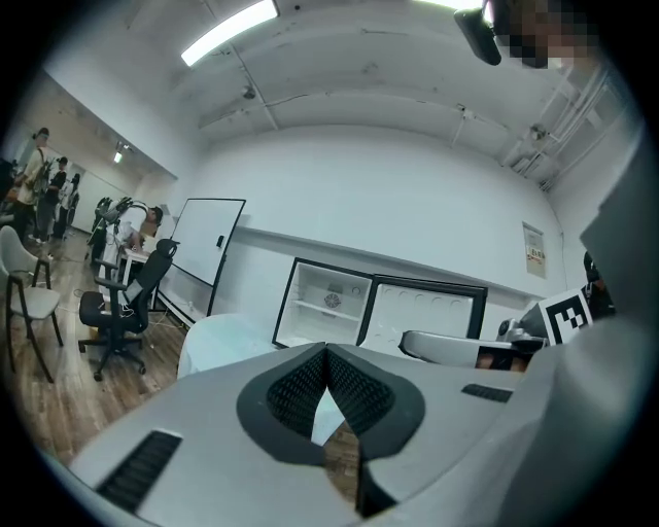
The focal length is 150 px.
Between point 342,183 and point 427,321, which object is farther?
point 342,183

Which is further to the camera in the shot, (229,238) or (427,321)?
(229,238)

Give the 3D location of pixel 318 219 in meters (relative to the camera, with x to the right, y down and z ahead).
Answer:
(-0.099, -0.398, 1.366)

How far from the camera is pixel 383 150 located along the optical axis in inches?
56.07

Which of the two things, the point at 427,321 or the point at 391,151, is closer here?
the point at 427,321

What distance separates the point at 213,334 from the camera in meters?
0.65

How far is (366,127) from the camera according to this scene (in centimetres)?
155.0

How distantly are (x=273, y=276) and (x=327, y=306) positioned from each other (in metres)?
0.81

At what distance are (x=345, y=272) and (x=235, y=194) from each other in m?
1.80

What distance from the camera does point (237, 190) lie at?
1671mm

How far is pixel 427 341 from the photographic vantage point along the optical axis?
118 millimetres

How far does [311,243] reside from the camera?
143.7 centimetres

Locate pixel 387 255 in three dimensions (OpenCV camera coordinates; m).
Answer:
(0.463, -0.065, 1.198)

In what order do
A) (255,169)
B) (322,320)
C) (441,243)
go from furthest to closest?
(255,169)
(441,243)
(322,320)

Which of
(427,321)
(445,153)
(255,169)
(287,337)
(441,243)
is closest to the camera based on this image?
(427,321)

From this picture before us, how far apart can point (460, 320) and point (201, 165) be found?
12.379ft

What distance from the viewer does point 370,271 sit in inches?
51.22

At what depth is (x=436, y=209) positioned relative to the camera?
1.20m

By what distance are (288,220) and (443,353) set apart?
1.49 m

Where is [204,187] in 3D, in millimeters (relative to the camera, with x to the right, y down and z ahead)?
(-1919, -1168, 1864)

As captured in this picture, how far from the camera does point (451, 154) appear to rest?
1281 millimetres

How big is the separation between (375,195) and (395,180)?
276 mm

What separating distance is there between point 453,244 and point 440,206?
37.3 cm
